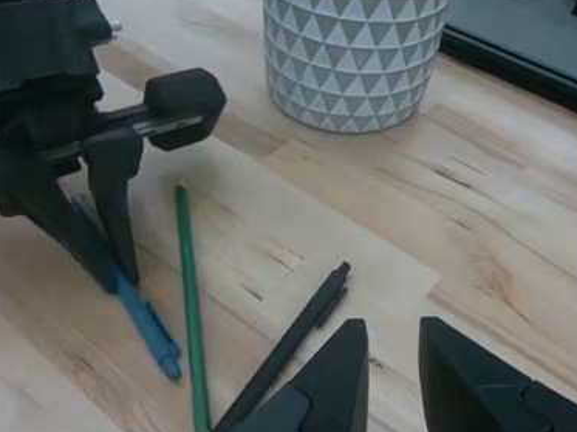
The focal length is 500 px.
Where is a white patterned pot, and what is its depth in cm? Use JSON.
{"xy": [351, 16], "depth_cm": 30.8}
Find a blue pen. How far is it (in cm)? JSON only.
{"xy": [163, 347], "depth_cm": 25.4}
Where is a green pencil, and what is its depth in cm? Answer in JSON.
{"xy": [194, 322], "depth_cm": 26.6}
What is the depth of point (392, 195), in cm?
34.6
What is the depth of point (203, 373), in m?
0.250
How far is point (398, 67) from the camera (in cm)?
34.2
